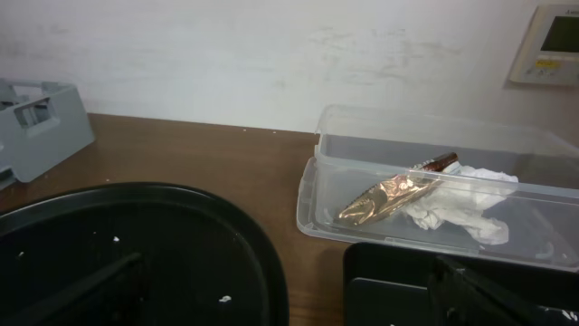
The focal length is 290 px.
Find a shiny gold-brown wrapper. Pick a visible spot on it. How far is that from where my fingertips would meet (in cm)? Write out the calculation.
Where the fingertips would meet: pixel (286, 269), depth ≈ 9.5 cm
Shiny gold-brown wrapper: pixel (396, 191), depth ≈ 35.5 cm
Forward = object depth − fingertip depth = 35.5 − 9.5 = 26.0 cm
Right of the fingertips ≈ 13.3 cm
Down from the fingertips ≈ 0.1 cm
Distance = √(forward² + right² + down²) = √(26.0² + 13.3² + 0.1²) = 29.2 cm
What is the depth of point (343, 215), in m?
0.349
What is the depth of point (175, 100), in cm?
62.4
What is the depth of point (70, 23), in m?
0.569
